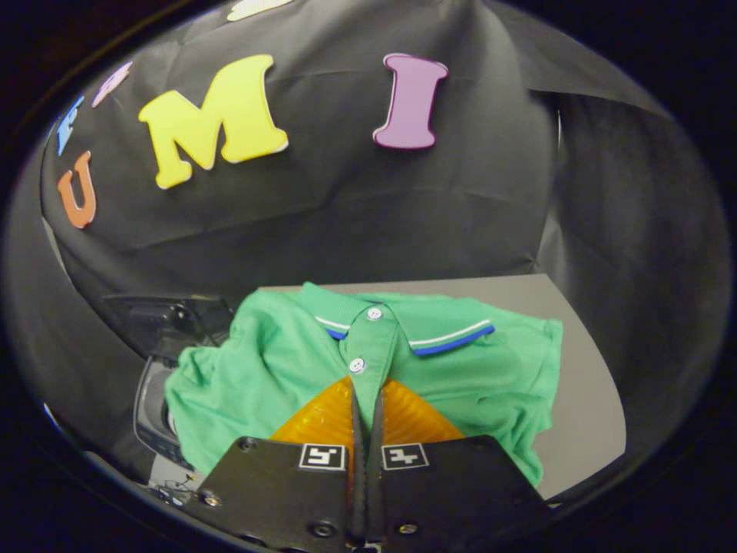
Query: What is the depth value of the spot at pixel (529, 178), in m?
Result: It's about 0.437 m away.
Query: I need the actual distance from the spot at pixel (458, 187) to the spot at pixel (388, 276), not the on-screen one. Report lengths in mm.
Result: I'd say 335 mm.
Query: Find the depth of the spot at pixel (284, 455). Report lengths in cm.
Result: Close to 5.8 cm.
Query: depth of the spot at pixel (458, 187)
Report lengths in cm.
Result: Roughly 51.8 cm.
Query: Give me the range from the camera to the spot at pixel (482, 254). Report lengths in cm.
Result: It's about 59.7 cm away.
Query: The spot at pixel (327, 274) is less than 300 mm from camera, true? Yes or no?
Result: no
